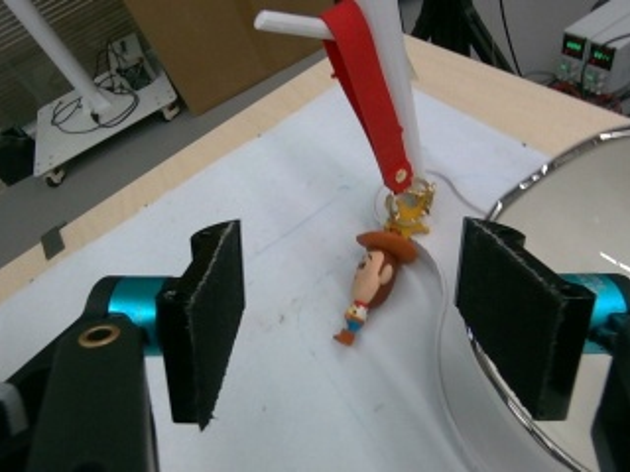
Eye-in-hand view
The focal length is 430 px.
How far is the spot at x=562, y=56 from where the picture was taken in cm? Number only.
118.7
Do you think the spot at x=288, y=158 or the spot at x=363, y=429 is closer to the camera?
spot at x=363, y=429
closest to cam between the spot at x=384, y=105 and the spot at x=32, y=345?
spot at x=384, y=105
